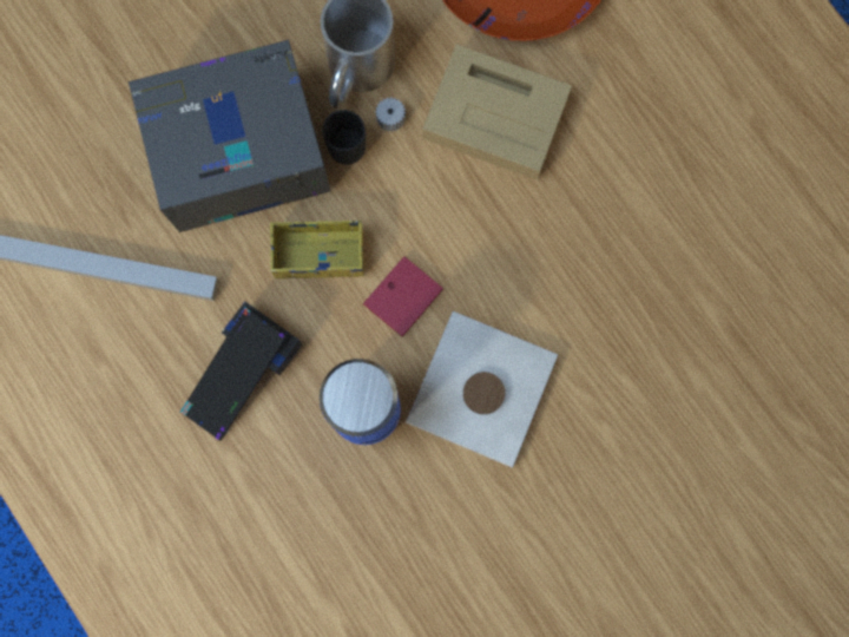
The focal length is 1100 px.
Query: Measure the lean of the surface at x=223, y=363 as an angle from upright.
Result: 69 degrees
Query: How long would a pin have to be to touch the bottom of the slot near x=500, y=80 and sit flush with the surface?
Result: 1.7 centimetres
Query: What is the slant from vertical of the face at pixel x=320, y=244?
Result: 90 degrees
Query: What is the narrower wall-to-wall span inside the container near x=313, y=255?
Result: 4.2 centimetres
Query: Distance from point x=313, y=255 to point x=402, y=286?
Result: 9.3 centimetres
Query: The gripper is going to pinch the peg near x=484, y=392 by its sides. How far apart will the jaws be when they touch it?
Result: 4.0 centimetres
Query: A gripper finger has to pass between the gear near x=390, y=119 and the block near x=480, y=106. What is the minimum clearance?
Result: 2.2 centimetres
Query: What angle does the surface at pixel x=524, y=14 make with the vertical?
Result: 90 degrees
